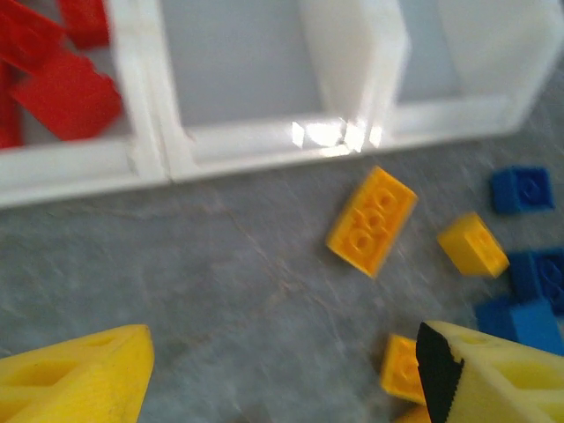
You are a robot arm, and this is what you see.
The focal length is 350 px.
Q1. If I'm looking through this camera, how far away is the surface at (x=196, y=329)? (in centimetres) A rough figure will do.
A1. That's 21 centimetres.

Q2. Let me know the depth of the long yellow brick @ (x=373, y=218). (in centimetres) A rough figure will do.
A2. Roughly 22 centimetres.

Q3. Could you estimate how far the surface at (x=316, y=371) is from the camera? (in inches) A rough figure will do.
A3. Its depth is about 9 inches.

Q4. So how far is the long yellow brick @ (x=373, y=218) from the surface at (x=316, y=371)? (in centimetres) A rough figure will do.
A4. Roughly 10 centimetres in a straight line.

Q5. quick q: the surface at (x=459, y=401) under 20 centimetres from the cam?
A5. yes

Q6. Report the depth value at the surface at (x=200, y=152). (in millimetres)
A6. Somewhere near 187 millimetres.

